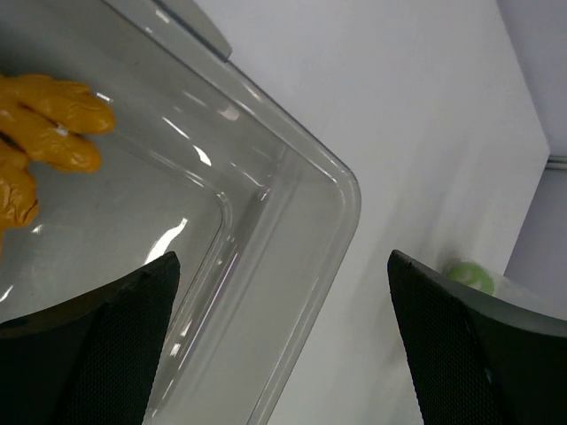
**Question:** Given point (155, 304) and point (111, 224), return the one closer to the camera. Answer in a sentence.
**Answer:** That's point (155, 304).

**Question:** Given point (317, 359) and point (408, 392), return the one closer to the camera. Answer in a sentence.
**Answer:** That's point (317, 359).

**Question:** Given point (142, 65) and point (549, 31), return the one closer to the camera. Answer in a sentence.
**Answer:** That's point (142, 65).

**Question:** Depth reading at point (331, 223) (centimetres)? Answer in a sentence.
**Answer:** The camera is 29.0 cm from point (331, 223).

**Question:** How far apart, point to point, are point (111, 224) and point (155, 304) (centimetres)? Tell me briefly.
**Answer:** 15.9 cm

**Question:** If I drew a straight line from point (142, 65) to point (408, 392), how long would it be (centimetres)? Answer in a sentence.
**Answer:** It comes to 66.9 cm.

